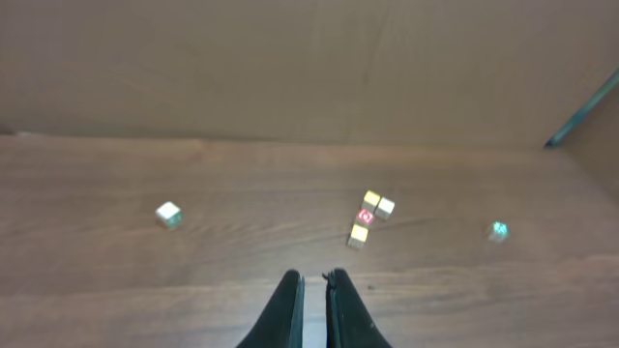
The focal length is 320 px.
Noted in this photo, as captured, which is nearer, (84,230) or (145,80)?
(84,230)

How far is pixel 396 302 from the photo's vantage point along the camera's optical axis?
567 millimetres

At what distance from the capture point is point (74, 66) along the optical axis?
626 mm

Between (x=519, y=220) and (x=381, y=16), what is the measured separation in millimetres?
578

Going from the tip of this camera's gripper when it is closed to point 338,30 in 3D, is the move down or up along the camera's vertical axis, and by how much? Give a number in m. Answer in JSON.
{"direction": "up", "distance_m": 0.324}

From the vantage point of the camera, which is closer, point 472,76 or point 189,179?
point 189,179

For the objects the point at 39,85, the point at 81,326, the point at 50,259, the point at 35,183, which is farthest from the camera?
the point at 39,85

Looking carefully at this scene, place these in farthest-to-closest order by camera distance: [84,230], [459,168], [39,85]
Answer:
[459,168] > [39,85] > [84,230]

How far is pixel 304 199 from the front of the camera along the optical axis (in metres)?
0.694

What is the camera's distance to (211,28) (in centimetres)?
59.8

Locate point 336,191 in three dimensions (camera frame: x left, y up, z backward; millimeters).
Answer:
(-57, -38, -725)

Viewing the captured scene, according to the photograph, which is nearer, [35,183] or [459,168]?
[35,183]

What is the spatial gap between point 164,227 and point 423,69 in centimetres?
64.7

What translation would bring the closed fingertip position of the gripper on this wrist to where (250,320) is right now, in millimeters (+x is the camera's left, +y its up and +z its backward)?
(98, -201, -410)

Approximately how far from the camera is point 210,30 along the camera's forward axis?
60.1cm

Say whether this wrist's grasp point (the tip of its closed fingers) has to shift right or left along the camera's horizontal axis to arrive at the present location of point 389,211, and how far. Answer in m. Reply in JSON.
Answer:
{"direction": "right", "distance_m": 0.168}

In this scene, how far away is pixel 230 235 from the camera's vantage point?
60.4cm

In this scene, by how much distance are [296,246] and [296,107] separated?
32.9 centimetres

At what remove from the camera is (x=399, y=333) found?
0.531m

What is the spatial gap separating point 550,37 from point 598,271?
1.753 feet

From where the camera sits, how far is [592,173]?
0.935 metres

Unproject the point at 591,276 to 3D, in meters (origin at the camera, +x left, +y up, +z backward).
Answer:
(-0.612, -0.222, -0.679)

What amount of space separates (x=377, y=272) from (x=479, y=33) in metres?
0.550

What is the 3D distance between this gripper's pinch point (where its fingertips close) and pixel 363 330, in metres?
0.036

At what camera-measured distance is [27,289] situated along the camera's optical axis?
1.580 ft

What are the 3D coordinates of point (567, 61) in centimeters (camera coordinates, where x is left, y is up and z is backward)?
(-62.3, 27.7, -75.6)

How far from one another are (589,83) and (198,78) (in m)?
0.985
